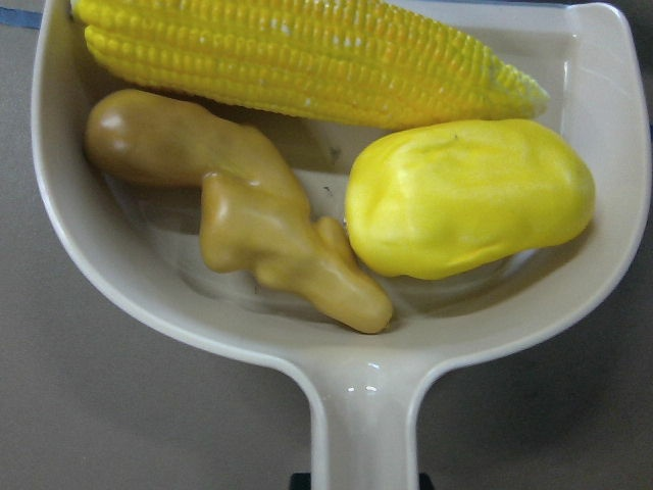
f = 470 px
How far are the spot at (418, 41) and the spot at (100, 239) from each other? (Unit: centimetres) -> I get 13.1 cm.
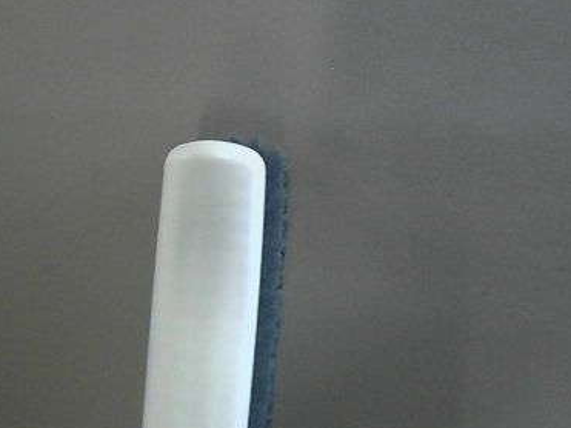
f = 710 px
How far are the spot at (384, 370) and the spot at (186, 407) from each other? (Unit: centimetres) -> I get 8.8 cm.
